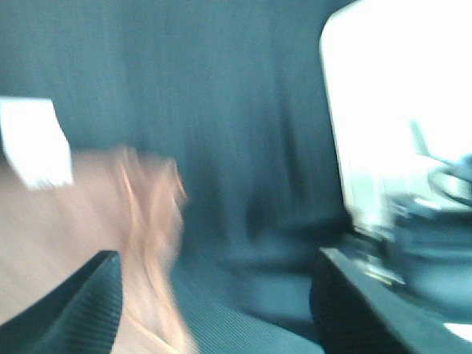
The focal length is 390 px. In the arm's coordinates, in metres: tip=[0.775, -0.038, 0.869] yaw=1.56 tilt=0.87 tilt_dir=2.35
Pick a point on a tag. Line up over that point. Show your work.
Tag: at (34, 141)
Going straight down, the gripper lands at: (52, 267)
Error right in the image ≈ -0.017 m
Error up in the image ≈ 0.071 m
Image right, in the arm's axes = (cos(yaw), sin(yaw)) = (cos(1.56), sin(1.56)) = (0.011, 1.000)
Image up, in the arm's axes = (-sin(yaw), cos(yaw)) = (-1.000, 0.011)
Move = error right × image right + error up × image up = -0.017 × (0.011, 1.000) + 0.071 × (-1.000, 0.011) = (-0.071, -0.016) m
Target = tip + move = (0.775, -0.038) + (-0.071, -0.016) = (0.704, -0.054) m
Length of the move = √((-0.071)² + (-0.016)²) = 0.073 m
Lined up to begin with (within 0.02 m)? 0.073 ≥ 0.02, so no
